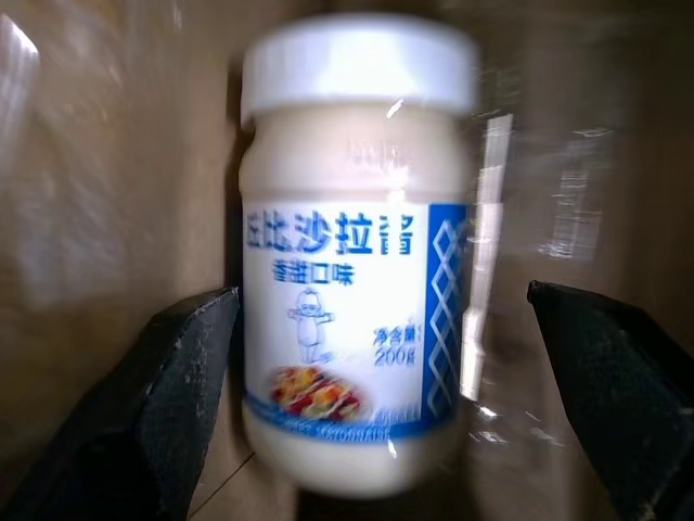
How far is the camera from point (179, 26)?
0.289 ft

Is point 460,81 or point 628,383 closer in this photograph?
point 628,383

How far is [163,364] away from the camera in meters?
0.065

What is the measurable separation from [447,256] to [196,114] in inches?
2.53

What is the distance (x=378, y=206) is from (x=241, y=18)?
59 millimetres

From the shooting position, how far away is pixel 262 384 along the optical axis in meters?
0.098

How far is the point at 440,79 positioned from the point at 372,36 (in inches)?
0.68

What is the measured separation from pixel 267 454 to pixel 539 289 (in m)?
0.072

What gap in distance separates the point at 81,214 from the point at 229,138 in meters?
0.041

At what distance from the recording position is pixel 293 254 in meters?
0.090

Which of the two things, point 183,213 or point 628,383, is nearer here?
point 628,383

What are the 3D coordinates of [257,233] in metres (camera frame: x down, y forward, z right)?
(-0.006, 0.095, -0.019)

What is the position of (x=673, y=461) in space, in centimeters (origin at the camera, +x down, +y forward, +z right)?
(2.9, 6.1, 4.8)

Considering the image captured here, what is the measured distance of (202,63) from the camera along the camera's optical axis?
0.311 feet

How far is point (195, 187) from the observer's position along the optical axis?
9.7cm

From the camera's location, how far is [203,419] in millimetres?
79

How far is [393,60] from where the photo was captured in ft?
0.279

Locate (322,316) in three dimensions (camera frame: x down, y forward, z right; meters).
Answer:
(0.012, 0.090, -0.004)

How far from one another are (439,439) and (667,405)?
5.1cm

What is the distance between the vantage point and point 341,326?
0.293 ft
